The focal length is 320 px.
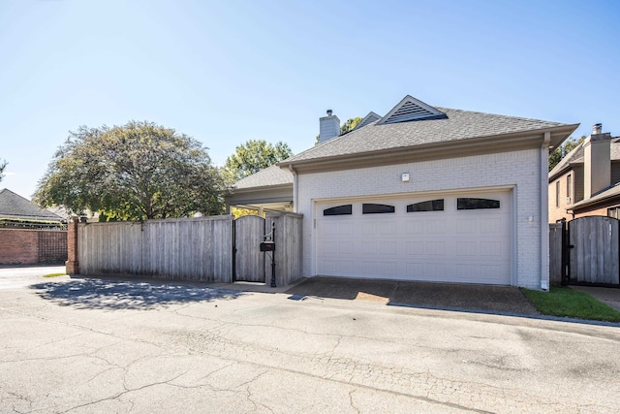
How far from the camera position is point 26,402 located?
10.3ft

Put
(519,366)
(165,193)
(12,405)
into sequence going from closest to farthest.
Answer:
(12,405)
(519,366)
(165,193)

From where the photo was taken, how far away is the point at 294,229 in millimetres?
9867

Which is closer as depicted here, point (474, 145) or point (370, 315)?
point (370, 315)

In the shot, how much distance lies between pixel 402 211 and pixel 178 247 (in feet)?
24.8

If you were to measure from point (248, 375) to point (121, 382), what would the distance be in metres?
1.39

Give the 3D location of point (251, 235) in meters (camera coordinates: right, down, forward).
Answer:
(-1.83, 0.88, 9.97)

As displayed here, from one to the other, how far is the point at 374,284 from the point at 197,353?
5.52 metres

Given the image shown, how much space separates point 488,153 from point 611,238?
4373 mm

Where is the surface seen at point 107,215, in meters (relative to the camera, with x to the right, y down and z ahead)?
(-8.19, 0.35, 12.88)

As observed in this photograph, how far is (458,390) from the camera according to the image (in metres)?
3.32

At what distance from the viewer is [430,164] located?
8844 millimetres

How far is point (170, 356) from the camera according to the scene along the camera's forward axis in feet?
14.1

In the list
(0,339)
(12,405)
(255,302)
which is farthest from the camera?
(255,302)

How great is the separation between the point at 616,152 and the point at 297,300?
1927cm

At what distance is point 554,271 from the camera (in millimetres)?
8719

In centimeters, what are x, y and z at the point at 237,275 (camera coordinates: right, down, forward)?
(-230, 219, 1016)

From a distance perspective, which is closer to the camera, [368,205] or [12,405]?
[12,405]

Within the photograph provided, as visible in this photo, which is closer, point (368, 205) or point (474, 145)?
point (474, 145)

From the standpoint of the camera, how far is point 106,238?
12.6 meters

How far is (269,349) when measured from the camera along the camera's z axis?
4535 mm

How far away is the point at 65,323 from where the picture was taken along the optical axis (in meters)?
5.98

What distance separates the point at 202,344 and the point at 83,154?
10199 millimetres
